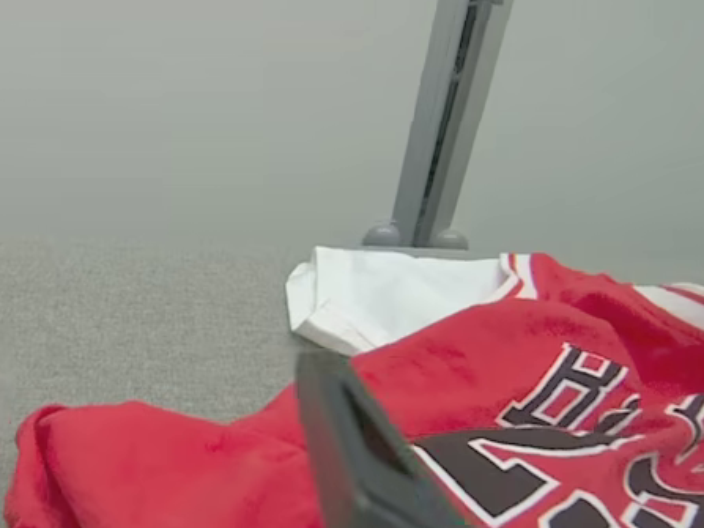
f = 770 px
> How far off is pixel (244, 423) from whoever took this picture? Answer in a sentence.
The camera depth at pixel (244, 423) is 11.2in.
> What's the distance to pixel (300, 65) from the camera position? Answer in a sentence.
The distance from the camera to pixel (300, 65) is 31.1in.
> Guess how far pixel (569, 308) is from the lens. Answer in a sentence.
Pixel (569, 308) has a depth from the camera of 14.4in.
